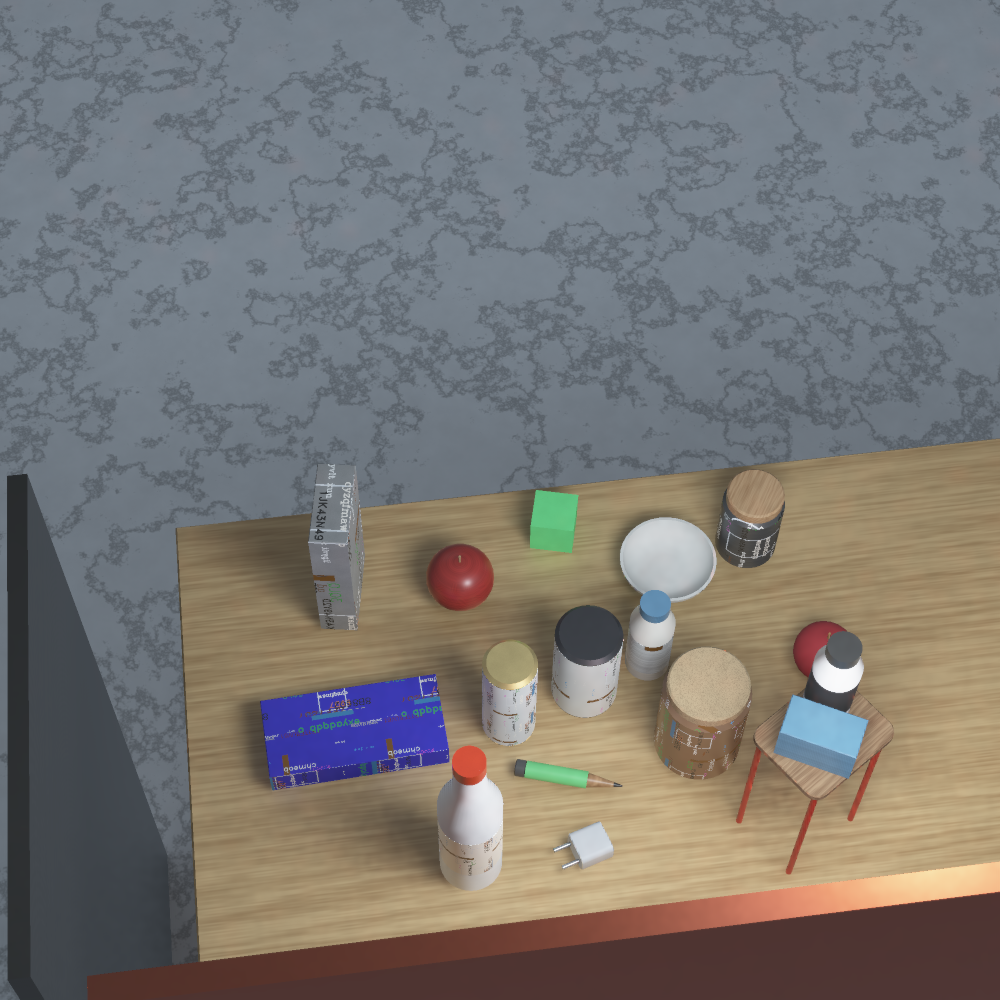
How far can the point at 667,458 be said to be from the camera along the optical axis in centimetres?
322.8

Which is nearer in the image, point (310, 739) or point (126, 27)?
point (310, 739)

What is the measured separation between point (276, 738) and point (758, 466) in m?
0.604

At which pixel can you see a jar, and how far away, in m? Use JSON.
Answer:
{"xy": [750, 518], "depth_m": 1.981}

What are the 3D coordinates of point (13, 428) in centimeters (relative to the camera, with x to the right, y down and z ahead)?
(-80.3, -11.8, 325.2)

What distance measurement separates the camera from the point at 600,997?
1.362 meters

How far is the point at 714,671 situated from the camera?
6.081 ft

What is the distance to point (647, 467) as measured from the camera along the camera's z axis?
3.219 m

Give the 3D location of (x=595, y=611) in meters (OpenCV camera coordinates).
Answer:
(0.092, 0.108, 1.899)

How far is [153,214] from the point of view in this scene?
11.464 ft

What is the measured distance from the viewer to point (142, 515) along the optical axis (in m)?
3.164

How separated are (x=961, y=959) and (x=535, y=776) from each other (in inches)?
23.89

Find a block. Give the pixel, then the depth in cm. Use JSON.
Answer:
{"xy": [553, 521], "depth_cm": 204.3}

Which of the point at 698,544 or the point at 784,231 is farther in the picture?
the point at 784,231

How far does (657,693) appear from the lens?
198.9cm

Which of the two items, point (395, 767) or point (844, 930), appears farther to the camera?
point (395, 767)

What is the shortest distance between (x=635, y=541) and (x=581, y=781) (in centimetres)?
27.9

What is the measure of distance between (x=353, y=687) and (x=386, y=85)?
1958 millimetres

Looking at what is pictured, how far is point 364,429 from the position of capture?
325.5cm
